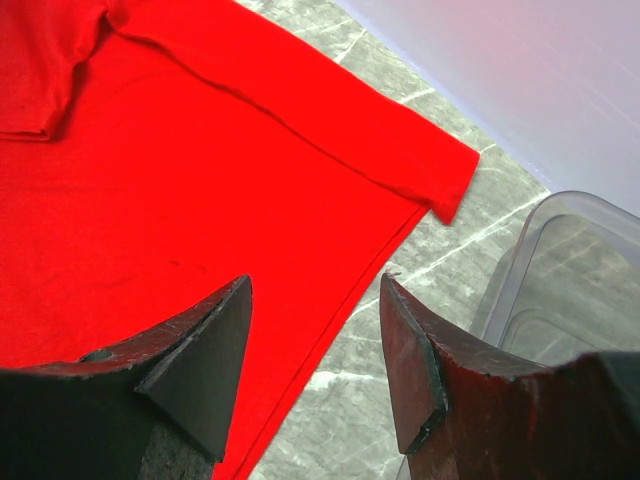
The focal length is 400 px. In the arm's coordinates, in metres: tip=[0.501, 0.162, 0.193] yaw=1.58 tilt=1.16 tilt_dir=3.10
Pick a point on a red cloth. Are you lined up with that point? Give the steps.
Red cloth: at (187, 150)
Where the gripper would land if lowered vertically: (297, 319)
Offset right in the picture ≈ -0.101 m
Offset up in the picture ≈ 0.144 m
Picture right, in the arm's axes = (cos(yaw), sin(yaw)) = (cos(1.58), sin(1.58)) = (-0.009, 1.000)
Picture up, in the arm's axes = (-sin(yaw), cos(yaw)) = (-1.000, -0.009)
Move = offset right × picture right + offset up × picture up = -0.101 × (-0.009, 1.000) + 0.144 × (-1.000, -0.009) = (-0.143, -0.102) m
Goal = tip + move = (0.501, 0.162) + (-0.143, -0.102) = (0.358, 0.060) m
Distance to move = √((-0.143)² + (-0.102)²) = 0.176 m
Lined up (within 0.02 m)? 0.176 ≥ 0.02, so no
